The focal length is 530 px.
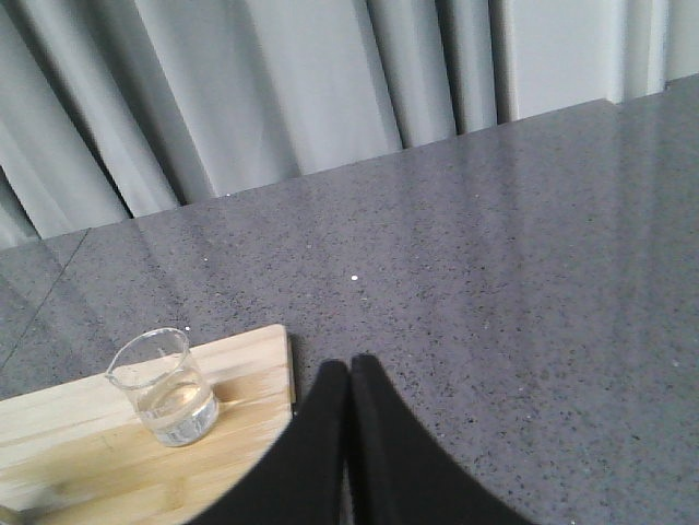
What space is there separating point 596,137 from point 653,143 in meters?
0.058

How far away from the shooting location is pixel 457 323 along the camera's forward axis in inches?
15.83

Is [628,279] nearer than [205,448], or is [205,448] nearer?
[205,448]

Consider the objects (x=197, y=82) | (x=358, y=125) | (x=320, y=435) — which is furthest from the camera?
(x=358, y=125)

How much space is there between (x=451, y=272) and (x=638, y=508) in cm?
22.4

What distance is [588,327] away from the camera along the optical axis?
37.0 cm

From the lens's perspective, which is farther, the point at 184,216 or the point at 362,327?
the point at 184,216

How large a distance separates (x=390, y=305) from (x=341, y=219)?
0.163m

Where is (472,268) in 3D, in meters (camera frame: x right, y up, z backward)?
(0.100, -0.015, -0.453)

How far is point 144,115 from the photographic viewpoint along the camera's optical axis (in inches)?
25.46

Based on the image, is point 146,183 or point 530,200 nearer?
point 530,200

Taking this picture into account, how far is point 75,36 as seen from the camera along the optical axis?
57.4 cm

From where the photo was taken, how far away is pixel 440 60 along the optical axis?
0.640 metres

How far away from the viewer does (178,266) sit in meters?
0.567

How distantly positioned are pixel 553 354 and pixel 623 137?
331mm

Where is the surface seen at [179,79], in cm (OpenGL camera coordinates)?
(-19.5, 19.2, -60.3)

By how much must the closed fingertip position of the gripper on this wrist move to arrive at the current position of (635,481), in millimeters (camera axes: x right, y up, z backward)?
(144, -87, -160)

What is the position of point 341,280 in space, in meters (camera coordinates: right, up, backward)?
(-0.011, -0.026, -0.480)

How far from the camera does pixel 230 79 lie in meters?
0.623

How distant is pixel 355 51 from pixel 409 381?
0.398 metres

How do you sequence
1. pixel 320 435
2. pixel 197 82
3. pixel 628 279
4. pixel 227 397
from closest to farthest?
pixel 320 435
pixel 227 397
pixel 628 279
pixel 197 82

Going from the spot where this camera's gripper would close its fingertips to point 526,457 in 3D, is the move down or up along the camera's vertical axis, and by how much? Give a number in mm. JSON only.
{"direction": "down", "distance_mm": 84}

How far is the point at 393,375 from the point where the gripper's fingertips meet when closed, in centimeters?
26.3

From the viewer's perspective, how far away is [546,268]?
43.1 centimetres

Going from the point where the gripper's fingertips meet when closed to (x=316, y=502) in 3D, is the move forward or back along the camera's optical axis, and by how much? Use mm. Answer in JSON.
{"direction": "back", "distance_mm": 52}

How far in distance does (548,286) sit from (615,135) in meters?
0.265

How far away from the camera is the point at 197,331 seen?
46.6 cm
